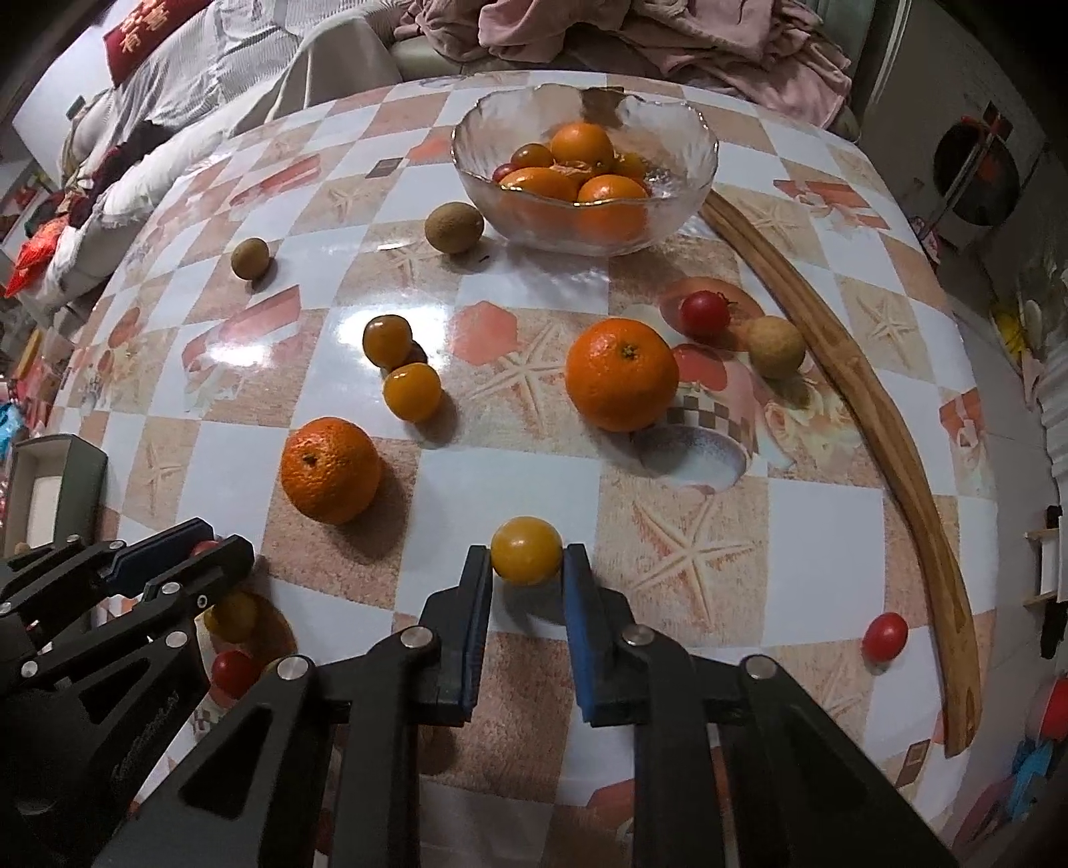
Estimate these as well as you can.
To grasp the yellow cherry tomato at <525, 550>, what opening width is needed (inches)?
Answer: 0.8 in.
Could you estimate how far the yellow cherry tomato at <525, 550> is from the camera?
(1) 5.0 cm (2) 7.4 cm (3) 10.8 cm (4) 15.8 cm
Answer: 3
